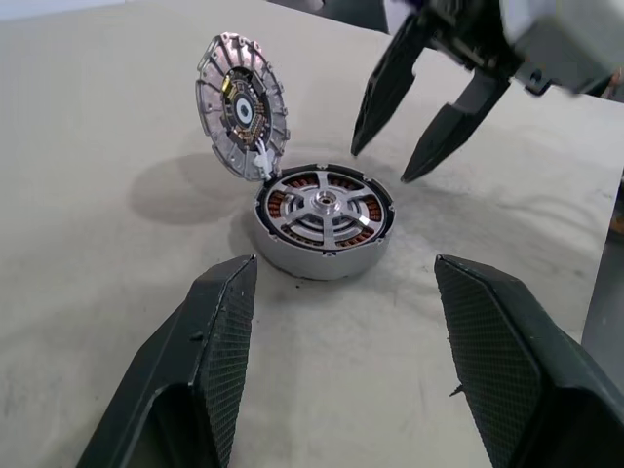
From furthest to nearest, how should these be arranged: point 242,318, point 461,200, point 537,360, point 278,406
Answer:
point 461,200
point 278,406
point 242,318
point 537,360

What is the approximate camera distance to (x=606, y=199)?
1.062 feet

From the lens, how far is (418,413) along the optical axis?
0.588 ft

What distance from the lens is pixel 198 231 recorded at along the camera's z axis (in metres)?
0.258

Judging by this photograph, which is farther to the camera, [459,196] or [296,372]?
[459,196]

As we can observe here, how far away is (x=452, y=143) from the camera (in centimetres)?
21.8

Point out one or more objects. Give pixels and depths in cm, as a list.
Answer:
- lid (243, 102): 22.3 cm
- motor housing (324, 222): 24.0 cm

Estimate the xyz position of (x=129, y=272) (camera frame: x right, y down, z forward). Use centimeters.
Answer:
(-11.1, 2.3, 22.8)

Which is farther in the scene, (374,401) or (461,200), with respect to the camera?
(461,200)

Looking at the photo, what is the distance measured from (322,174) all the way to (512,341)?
8.40 inches

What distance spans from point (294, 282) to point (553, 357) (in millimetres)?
178

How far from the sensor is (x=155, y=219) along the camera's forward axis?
26.3 centimetres

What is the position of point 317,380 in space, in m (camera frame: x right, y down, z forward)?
(0.001, 0.072, 0.188)

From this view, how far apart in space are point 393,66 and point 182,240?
16.4 centimetres

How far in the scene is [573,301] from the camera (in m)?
0.241

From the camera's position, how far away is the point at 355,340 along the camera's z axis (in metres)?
0.206

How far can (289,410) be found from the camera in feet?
0.577
